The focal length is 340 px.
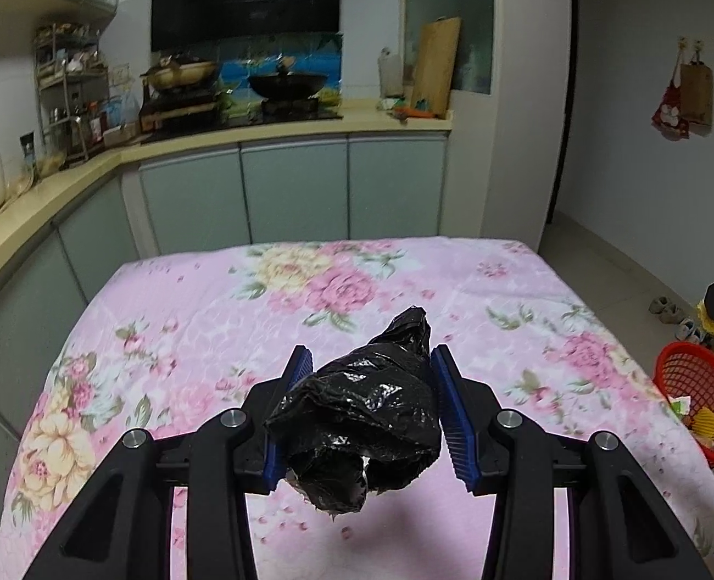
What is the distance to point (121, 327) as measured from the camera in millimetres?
321

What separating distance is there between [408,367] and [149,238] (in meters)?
1.245

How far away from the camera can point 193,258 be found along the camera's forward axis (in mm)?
430

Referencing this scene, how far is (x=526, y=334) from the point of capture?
0.334 m

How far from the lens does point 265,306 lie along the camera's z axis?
0.370m

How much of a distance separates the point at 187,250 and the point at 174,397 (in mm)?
1008

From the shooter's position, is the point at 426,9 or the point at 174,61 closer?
the point at 174,61

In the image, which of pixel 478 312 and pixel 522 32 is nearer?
pixel 478 312

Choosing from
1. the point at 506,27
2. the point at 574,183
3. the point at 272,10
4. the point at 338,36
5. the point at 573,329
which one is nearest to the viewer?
the point at 573,329

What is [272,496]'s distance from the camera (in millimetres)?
203

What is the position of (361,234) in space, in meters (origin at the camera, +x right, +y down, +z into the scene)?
(0.016, -0.212, 1.292)

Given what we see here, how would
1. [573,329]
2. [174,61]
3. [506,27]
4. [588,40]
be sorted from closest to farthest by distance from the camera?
1. [573,329]
2. [506,27]
3. [174,61]
4. [588,40]

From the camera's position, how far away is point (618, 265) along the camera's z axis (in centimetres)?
176.6

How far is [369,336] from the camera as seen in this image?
339 millimetres

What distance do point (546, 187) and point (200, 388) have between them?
1225 millimetres

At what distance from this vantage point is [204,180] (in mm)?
1007

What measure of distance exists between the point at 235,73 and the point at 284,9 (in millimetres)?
381

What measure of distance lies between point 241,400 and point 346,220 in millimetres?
1034

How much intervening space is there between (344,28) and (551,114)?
3.399 feet

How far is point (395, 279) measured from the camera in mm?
415

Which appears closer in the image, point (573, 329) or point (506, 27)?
point (573, 329)

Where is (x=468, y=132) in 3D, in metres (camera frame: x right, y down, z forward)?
(0.378, -0.533, 1.016)

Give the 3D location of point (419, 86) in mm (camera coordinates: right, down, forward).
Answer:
(253, -828, 1187)
